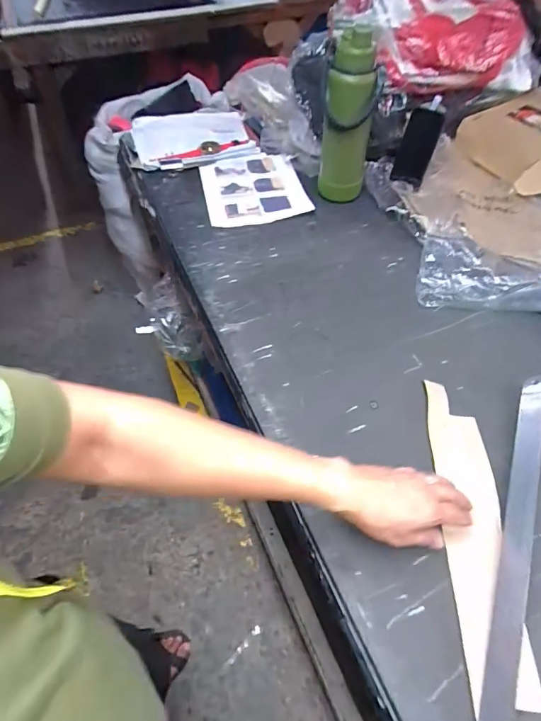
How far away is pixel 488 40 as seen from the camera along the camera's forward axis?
97.0cm

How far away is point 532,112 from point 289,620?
1451mm

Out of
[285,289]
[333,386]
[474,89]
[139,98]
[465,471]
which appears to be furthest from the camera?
[139,98]

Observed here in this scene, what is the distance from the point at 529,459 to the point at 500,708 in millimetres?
254

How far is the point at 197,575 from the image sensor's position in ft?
4.208

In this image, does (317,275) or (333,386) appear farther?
(317,275)

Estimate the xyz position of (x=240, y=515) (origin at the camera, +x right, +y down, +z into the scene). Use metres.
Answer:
(-0.096, 0.491, 1.368)

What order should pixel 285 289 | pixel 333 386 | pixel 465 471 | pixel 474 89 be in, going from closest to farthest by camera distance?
pixel 465 471 → pixel 333 386 → pixel 285 289 → pixel 474 89

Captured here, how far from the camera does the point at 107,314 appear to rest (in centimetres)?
197.4

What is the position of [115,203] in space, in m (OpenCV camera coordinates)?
(-0.496, -0.502, 1.380)

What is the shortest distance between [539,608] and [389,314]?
0.439 metres

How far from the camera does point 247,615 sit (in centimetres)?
121.5

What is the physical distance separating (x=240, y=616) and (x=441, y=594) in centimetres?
92.4

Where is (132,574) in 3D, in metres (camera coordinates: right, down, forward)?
(-0.412, 0.641, 1.288)

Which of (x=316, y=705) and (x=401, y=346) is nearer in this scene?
(x=401, y=346)

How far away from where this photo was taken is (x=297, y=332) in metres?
0.698

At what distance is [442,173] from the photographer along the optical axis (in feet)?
3.302

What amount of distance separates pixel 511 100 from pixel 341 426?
3.272 feet

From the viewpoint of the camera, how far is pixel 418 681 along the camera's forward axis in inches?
16.37

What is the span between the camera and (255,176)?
1.006 m

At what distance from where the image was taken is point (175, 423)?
1.221 ft

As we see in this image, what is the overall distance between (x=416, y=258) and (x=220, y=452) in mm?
586

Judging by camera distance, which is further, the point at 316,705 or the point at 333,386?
the point at 316,705
